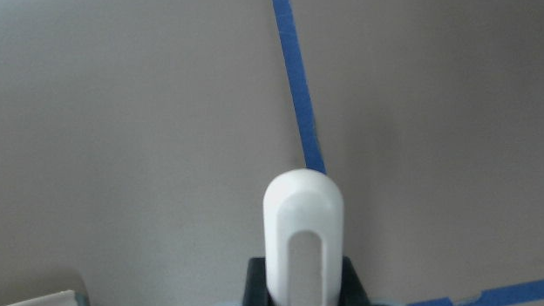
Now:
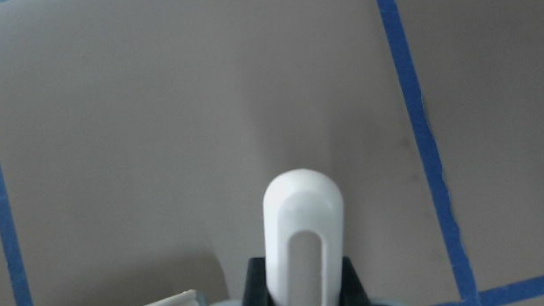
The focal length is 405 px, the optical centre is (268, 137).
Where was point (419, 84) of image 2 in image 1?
[312, 104]
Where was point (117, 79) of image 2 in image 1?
[32, 86]
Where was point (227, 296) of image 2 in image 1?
[118, 298]
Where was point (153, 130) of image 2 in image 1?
[62, 135]
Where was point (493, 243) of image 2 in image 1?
[373, 264]
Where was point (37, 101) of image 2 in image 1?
out of view
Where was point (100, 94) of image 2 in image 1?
[16, 99]
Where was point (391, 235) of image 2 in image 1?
hidden
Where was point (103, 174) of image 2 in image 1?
[13, 174]
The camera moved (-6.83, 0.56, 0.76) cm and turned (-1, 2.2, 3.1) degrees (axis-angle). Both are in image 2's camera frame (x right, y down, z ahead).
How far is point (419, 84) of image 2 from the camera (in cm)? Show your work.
In image 1: (312, 104)
Lens distortion: small
Without the rotation = (312, 104) rotated by (1, -2.2, -3.1) degrees = (294, 95)
Shift in x = 294 - 419 = -125 px
Pixels from centre = 294 - 268 = 26 px
Depth = (focal length · move right - pixels from centre · move ahead) / shift = (405 · (-6.83) - 26 · 0.76) / (-125) = (-2766.15 - 19.76) / (-125) = -2785.91 / (-125) = 22.3 cm
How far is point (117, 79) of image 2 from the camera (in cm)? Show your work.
In image 1: (32, 86)
Lens distortion: small
Without the rotation = (32, 86) rotated by (1, -2.2, -3.1) degrees = (7, 91)
Shift in x = 7 - 117 = -110 px
Pixels from centre = 7 - 268 = -261 px
Depth = (focal length · move right - pixels from centre · move ahead) / shift = (405 · (-6.83) - (-261) · 0.76) / (-110) = (-2766.15 - (-198.36)) / (-110) = -2567.79 / (-110) = 23.3 cm
